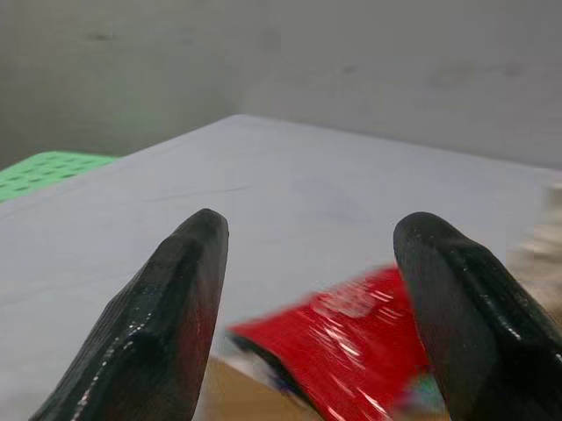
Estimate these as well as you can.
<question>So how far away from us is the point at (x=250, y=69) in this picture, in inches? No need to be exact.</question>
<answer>~32in.</answer>
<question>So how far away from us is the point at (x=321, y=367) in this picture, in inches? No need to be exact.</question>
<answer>~7in.</answer>
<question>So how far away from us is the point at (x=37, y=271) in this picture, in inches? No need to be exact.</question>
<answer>~10in.</answer>
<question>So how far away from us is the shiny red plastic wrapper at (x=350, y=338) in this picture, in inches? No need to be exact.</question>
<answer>~7in.</answer>
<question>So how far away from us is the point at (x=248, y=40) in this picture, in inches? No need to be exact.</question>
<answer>~32in.</answer>
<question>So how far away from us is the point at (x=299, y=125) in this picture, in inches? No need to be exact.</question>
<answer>~33in.</answer>
